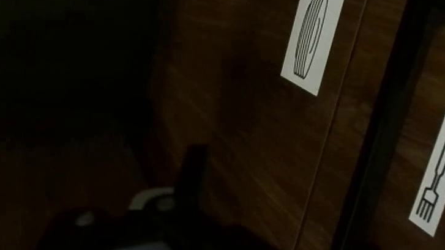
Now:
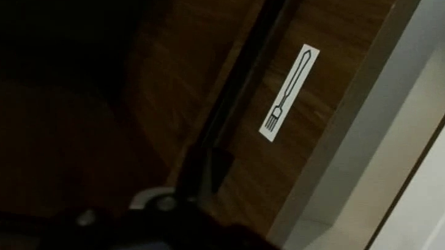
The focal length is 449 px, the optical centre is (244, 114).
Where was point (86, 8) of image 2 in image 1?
[94, 44]
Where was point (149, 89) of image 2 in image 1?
[171, 121]
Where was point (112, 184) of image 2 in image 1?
out of view
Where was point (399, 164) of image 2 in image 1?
out of view
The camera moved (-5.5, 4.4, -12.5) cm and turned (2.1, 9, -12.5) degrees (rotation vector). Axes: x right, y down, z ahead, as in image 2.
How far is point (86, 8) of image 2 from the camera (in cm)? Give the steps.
Same point in image 1: (94, 44)
Lens distortion: small
Without the rotation = (94, 44) rotated by (-2.1, -9, 12.5) degrees = (31, 16)
Shift in x = 31 − 86 = -55 px
Pixels from centre = 31 − 244 = -213 px
Depth = (focal length × move right − pixels from centre × move ahead) / shift = (449 × (-5.5) − (-213) × (-12.5)) / (-55) = (-2469.5 − 2662.5) / (-55) = -5132 / (-55) = 93.3 cm
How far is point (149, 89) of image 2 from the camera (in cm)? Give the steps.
Same point in image 1: (171, 121)
Lens distortion: small
Without the rotation = (171, 121) rotated by (-2.1, -9, 12.5) degrees = (95, 113)
Shift in x = 95 − 149 = -54 px
Pixels from centre = 95 − 244 = -149 px
Depth = (focal length × move right − pixels from centre × move ahead) / shift = (449 × (-5.5) − (-149) × (-12.5)) / (-54) = (-2469.5 − 1862.5) / (-54) = -4332 / (-54) = 80.2 cm
